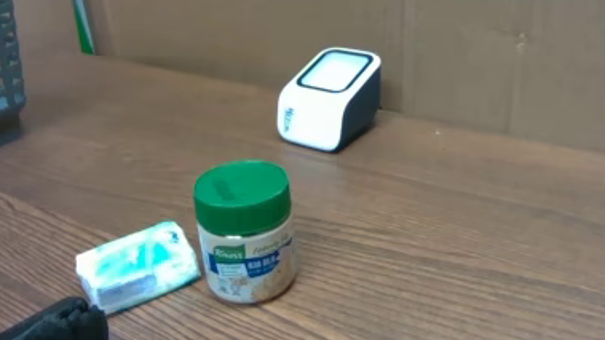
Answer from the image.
Prompt: Camera-to-jar at 241,189 range?
Response: 0.354 meters

Prompt: Estimate the jar at 241,189's real width, not how big it looks in the image.
Response: 0.063 meters

Prompt: If you measured the jar at 241,189 with a tape, what would you get along its longest side?
Response: 0.100 meters

